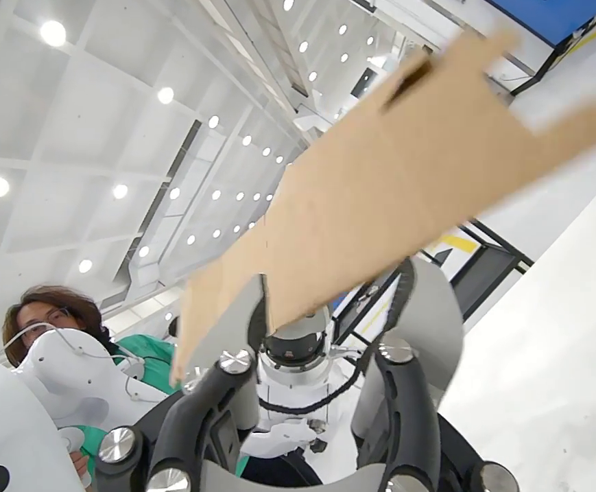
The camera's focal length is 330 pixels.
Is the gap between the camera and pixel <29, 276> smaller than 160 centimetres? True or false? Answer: False
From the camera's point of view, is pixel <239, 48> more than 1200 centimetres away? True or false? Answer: False
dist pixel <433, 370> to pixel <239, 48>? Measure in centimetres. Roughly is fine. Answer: 557 centimetres
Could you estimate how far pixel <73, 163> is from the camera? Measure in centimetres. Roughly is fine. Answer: 373 centimetres
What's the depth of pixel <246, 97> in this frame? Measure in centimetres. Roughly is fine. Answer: 563 centimetres
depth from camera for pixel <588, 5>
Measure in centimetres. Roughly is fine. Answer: 271 centimetres
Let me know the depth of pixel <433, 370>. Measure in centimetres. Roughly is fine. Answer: 9 centimetres
